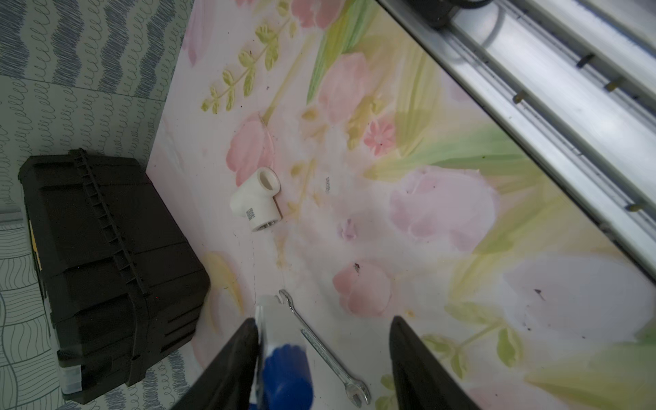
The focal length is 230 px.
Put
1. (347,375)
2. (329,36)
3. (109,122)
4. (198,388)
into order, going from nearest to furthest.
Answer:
1. (198,388)
2. (329,36)
3. (347,375)
4. (109,122)

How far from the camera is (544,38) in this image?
138 millimetres

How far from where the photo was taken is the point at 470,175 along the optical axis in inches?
6.59

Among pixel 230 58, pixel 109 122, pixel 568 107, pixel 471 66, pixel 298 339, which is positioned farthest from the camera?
pixel 109 122

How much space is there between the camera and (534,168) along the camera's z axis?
0.146 m

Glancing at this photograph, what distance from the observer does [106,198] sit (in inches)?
16.80

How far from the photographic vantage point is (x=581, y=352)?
14.3 cm

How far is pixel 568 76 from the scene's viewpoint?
13.4 centimetres

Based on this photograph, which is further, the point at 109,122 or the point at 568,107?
the point at 109,122

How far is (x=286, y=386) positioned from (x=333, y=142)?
0.649ft

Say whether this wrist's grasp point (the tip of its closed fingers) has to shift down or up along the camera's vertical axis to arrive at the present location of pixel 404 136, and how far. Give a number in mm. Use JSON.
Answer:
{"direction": "up", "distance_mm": 100}

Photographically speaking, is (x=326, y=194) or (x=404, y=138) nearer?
(x=404, y=138)

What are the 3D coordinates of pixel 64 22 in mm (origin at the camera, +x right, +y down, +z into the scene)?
(-392, -251, 347)

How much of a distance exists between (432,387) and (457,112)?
0.166m

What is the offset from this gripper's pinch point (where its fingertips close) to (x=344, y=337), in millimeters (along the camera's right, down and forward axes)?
(23, 90, 155)

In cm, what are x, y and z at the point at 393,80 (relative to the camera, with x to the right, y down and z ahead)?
(5.8, -9.3, 19.2)

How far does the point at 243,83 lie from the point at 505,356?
1.216 ft

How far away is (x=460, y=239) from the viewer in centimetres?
17.5

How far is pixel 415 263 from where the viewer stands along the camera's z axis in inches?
7.75

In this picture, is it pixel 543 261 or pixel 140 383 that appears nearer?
pixel 543 261

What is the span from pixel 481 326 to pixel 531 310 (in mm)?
34

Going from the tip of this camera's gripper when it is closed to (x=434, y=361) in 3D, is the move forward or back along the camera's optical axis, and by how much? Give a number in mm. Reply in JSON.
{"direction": "back", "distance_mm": 25}

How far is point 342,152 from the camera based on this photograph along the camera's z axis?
227 mm

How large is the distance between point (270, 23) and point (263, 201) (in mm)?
191

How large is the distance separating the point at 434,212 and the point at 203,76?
0.379m

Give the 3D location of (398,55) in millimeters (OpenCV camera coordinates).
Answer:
(61, -110, 187)

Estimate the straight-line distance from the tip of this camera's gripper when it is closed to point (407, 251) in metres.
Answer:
0.128
